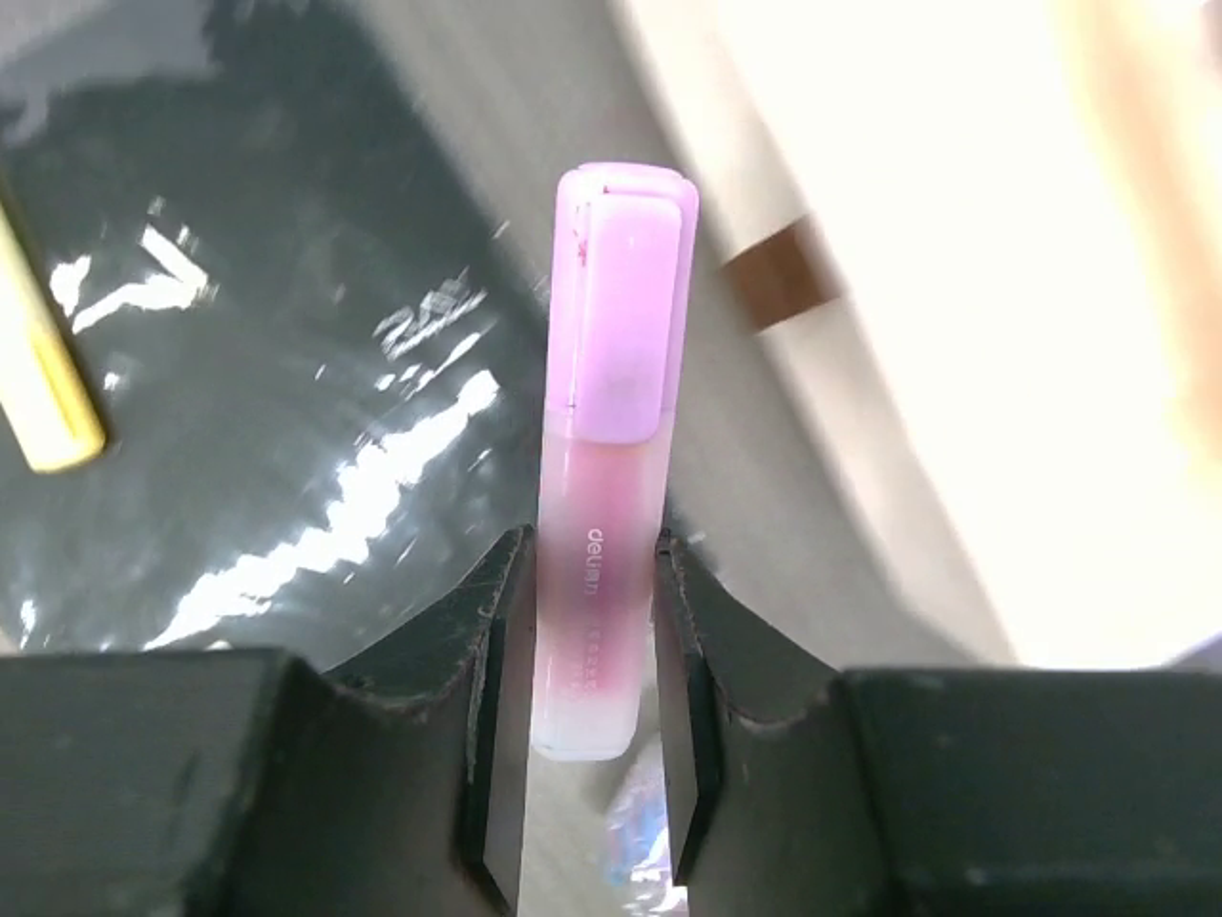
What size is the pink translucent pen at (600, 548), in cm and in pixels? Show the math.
Real size ≈ 11.2 cm
Endpoints: (585, 759), (630, 165)
Size in pixels = √((630 − 585)² + (759 − 165)²) = 596 px
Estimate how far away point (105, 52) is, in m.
0.272
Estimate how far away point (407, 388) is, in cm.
29.4
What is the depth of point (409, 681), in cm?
7.3
